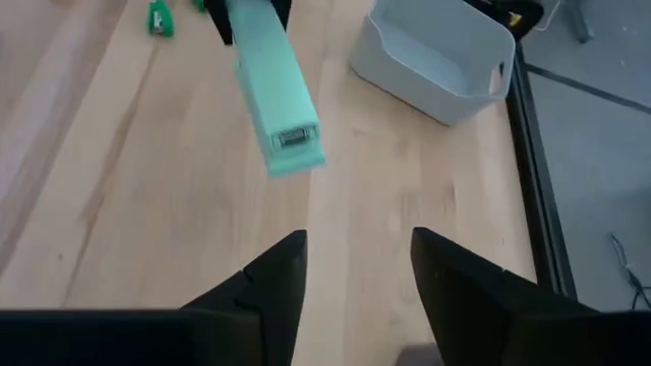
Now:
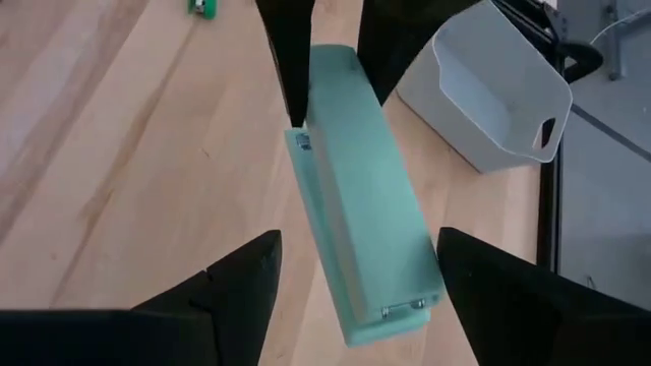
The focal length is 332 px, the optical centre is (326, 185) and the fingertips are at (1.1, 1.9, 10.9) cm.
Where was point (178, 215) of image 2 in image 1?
[167, 208]
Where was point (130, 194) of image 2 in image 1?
[122, 194]
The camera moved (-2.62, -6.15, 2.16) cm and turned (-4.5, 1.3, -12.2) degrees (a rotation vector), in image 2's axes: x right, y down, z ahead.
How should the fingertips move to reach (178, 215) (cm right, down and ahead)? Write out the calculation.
Match in image 1: (167, 208)
Lens distortion: small
With the camera's turn undone = (167, 208) rotated by (4.5, -1.3, 12.2) degrees = (159, 147)
Shift in y = 147 - 215 = -68 px
Pixels from centre = 147 - 185 = -38 px
Depth = (focal length · move down - pixels from centre · move ahead) / shift = (332 · (-6.15) - (-38) · 2.16) / (-68) = (-2041.8 - (-82.08)) / (-68) = -1959.72 / (-68) = 28.8 cm
Right of the camera ≈ -13.0 cm
Down from the camera ≈ 2.6 cm
Offset = (right, down, depth) - fingertips = (-13.0, 2.6, 28.8) - (1.1, 1.9, 10.9) = (-14.1, 0.7, 17.9) cm
Between the fingers? no
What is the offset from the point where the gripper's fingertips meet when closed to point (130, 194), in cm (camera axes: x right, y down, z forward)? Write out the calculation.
Match in image 1: (122, 194)
Lens distortion: small
With the camera's turn undone = (122, 194) rotated by (4.5, -1.3, 12.2) degrees = (116, 123)
Shift in y = 123 - 194 = -71 px
Pixels from centre = 123 - 185 = -62 px
Depth = (focal length · move down - pixels from centre · move ahead) / shift = (332 · (-6.15) - (-62) · 2.16) / (-71) = (-2041.8 - (-133.92)) / (-71) = -1907.88 / (-71) = 26.9 cm
Right of the camera ≈ -16.1 cm
Down from the camera ≈ 0.7 cm
Offset = (right, down, depth) - fingertips = (-16.1, 0.7, 26.9) - (1.1, 1.9, 10.9) = (-17.2, -1.2, 16.0) cm
Between the fingers? no
